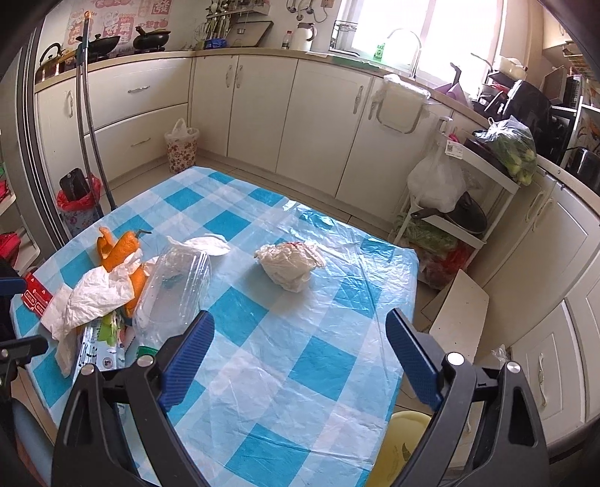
So how far away from us is the spot at pixel (213, 297) in this picture? Use millimeters. No need to be exact.
around 249 mm

Quick one: the spot at pixel (325, 255) or the spot at pixel (336, 371), which is farther out from the camera?
the spot at pixel (325, 255)

Where along the depth axis is the spot at pixel (402, 121), counting from the camera? Use millimeters. No need to be exact.
around 720 mm

Out of the spot at pixel (148, 251) and the spot at pixel (259, 61), which is closer in?
the spot at pixel (148, 251)

